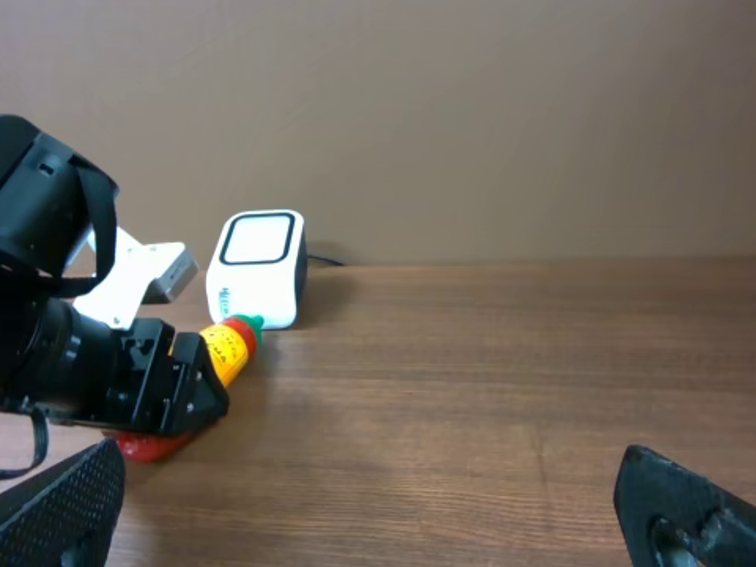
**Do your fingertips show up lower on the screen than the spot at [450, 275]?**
yes

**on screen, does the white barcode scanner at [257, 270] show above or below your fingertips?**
above

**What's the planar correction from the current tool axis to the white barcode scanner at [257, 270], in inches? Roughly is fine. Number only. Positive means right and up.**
(-4, -5)

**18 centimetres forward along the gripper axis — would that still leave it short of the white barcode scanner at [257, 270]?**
yes

